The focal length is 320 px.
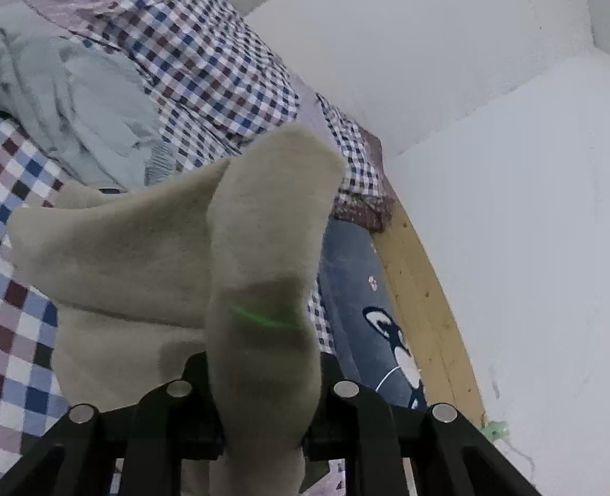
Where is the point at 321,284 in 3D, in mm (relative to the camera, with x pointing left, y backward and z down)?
(-57, -1099, 124)

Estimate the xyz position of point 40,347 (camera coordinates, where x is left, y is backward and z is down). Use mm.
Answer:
(257, -230, 102)

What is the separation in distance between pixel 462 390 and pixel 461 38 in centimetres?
152.1

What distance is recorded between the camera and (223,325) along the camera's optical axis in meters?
0.072

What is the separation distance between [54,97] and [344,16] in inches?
45.85

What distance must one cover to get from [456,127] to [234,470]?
1.891 meters

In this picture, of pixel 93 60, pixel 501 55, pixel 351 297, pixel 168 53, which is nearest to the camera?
pixel 93 60

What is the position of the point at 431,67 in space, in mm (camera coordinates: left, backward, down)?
(-643, -1312, -856)

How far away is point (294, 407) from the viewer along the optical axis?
68mm

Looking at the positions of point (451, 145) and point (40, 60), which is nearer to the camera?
point (40, 60)

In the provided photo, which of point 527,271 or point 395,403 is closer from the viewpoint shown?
point 395,403

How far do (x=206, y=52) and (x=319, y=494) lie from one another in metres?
1.088

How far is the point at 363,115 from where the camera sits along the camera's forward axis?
1465 millimetres

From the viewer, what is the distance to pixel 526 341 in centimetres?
97.8

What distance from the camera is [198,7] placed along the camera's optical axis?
66.0 centimetres

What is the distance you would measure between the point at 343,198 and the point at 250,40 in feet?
2.152

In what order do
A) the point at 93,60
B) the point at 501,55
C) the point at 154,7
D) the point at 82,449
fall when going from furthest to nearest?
the point at 501,55, the point at 154,7, the point at 93,60, the point at 82,449

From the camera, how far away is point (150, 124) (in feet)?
1.794

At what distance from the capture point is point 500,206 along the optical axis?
1.273 metres

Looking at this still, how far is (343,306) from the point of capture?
1027mm

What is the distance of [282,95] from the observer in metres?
0.921

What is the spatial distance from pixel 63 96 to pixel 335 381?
50.8 cm

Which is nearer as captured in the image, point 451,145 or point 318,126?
point 318,126
